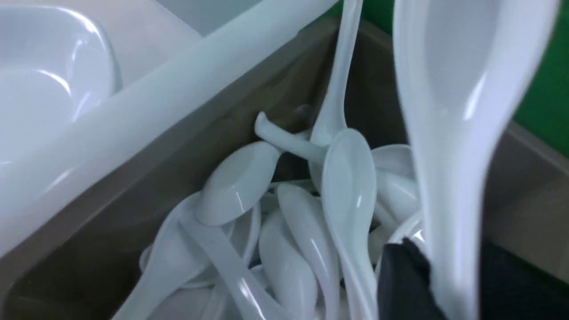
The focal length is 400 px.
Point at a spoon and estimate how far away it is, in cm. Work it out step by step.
Pixel: (301, 207)
Edges: (291, 184), (339, 299)
Size in the image = sqrt((339 - 291)^2 + (299 - 184)^2) = 125 px
Physical size: about 7.5 cm
Depth = focal length * physical size / size in the image = 400 * 7.5 / 125 = 24.0 cm
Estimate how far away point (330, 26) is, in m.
0.296
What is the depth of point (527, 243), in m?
0.266
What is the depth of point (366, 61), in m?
0.326
